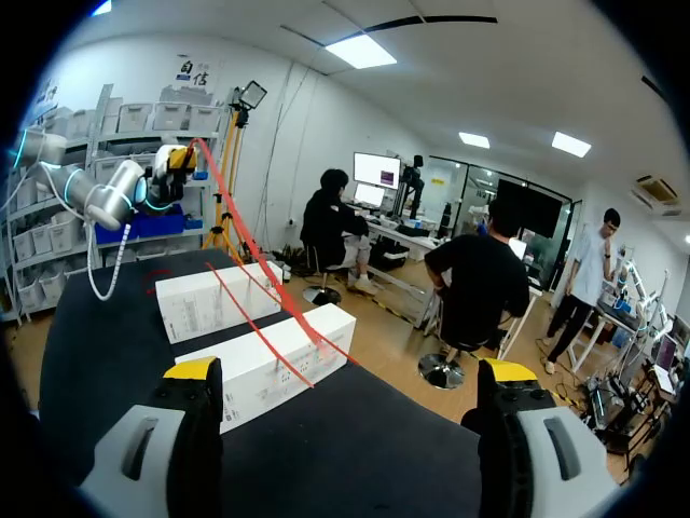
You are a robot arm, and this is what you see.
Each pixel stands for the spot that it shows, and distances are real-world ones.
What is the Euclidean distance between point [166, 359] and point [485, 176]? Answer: 20.5 ft
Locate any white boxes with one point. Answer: [268, 360]
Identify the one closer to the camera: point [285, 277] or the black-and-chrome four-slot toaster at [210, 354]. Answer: No black-and-chrome four-slot toaster in view, so I can't say.
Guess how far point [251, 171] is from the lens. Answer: 7.5 ft
